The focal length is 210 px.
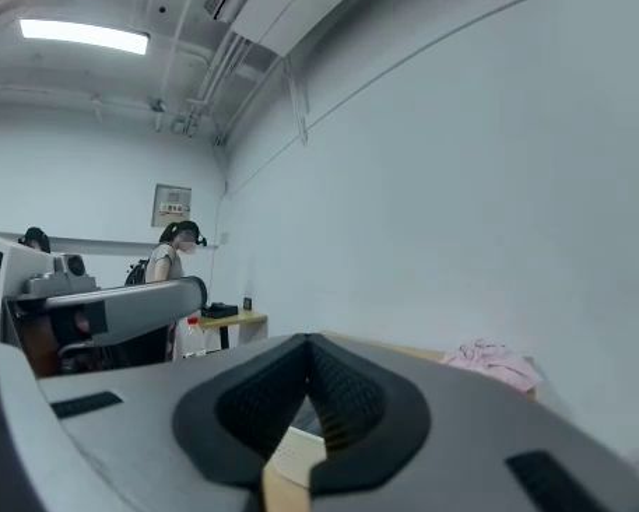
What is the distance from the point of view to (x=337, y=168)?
4.026 feet

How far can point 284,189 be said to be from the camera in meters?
1.659

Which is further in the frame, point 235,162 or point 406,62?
point 235,162

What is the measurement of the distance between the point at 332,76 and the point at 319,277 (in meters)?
1.494

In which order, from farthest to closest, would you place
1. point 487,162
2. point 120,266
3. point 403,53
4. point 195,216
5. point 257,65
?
point 195,216 → point 120,266 → point 257,65 → point 403,53 → point 487,162

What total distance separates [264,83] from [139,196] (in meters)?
2.043

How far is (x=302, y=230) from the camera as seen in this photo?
1493mm

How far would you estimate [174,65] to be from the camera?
56.44 inches

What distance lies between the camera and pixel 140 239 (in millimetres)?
2064

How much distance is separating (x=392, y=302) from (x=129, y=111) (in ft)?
11.572

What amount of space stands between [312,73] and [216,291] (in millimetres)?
2822

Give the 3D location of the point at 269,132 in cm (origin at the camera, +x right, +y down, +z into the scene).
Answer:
(-50.8, -125.0, 187.7)

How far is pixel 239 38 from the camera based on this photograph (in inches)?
48.22

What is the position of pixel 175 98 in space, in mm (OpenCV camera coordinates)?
(-1812, -1929, 1866)

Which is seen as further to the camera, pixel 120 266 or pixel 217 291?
pixel 217 291

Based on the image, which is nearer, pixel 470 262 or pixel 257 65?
pixel 470 262

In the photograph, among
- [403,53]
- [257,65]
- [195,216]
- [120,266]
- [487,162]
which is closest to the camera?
[487,162]

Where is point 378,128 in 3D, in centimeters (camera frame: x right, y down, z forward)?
(32.8, -68.2, 99.6)

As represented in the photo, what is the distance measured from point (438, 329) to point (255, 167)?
2.154 metres

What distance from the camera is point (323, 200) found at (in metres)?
1.325

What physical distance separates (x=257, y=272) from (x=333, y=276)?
3.300 feet

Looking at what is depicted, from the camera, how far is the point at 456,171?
74.6 centimetres

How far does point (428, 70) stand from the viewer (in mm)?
743
